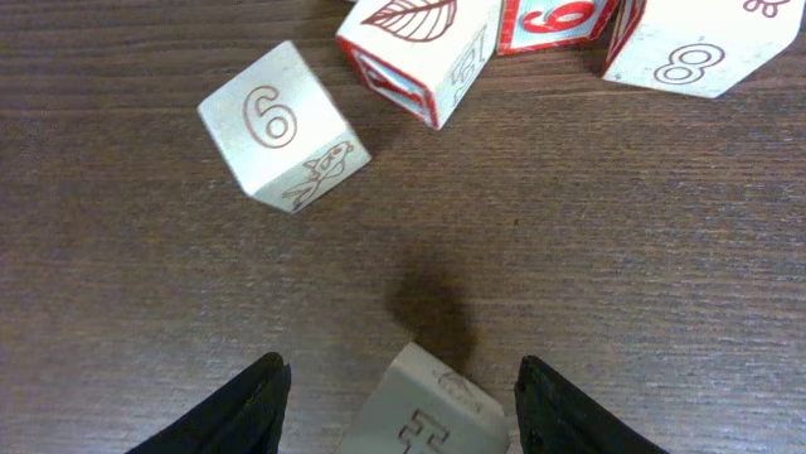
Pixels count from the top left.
(1) What does the pale cube at (x=292, y=149) measure across?
Solution: Roughly 1.2 in
(2) Let me know the depth of the pale cube at (x=292, y=149).
Solution: Roughly 4.1 in
